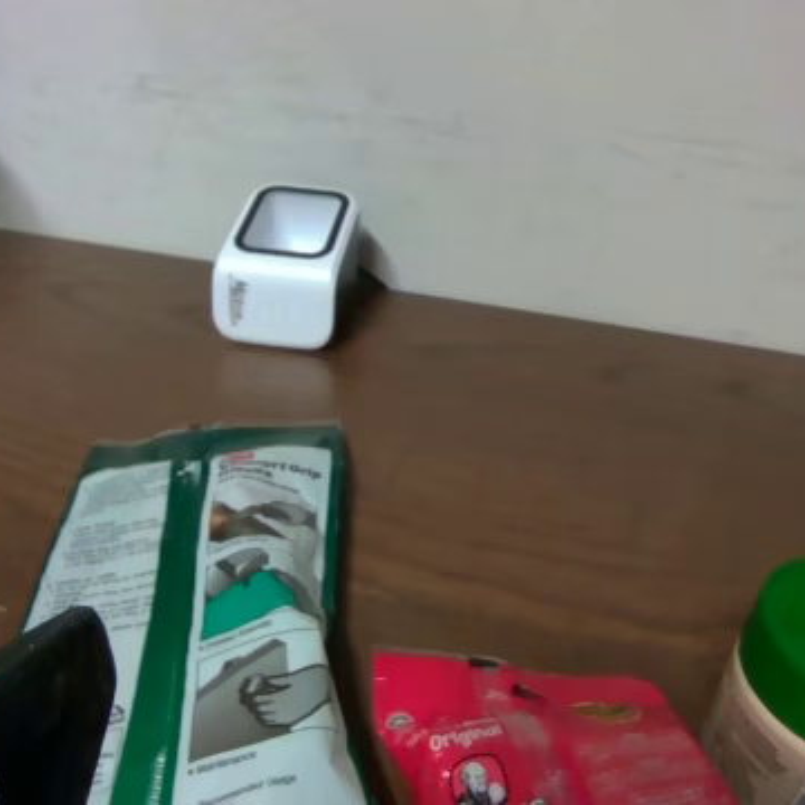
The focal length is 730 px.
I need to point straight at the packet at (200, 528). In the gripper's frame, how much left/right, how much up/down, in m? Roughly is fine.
The gripper should go 0.12 metres left and 0.11 metres down.
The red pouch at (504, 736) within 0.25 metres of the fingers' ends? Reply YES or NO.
YES
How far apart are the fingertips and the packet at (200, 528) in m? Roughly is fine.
Distance is 0.25 metres.
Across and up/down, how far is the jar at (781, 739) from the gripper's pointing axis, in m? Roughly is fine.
To line the gripper up with the jar at (781, 739) in its own frame, it should move 0.10 metres right and 0.11 metres down.
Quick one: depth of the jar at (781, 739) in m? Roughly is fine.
Roughly 0.22 metres.
